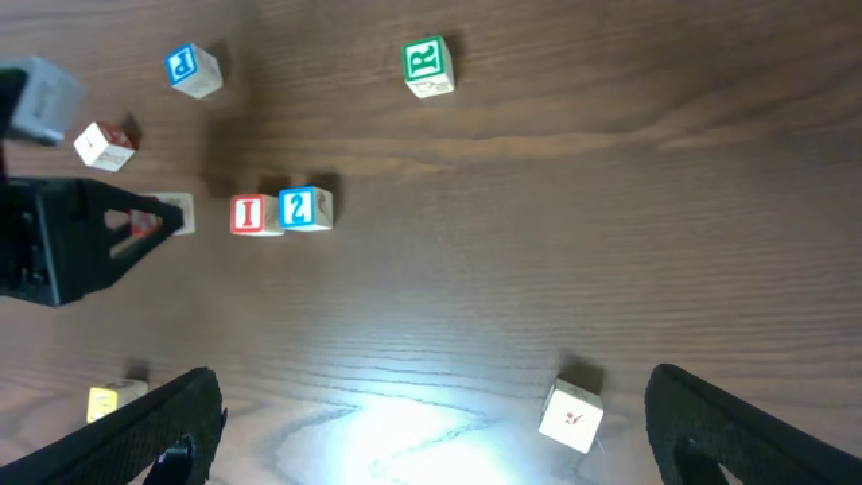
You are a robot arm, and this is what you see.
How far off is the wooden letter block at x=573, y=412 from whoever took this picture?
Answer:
268 mm
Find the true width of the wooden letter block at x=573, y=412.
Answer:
33 mm
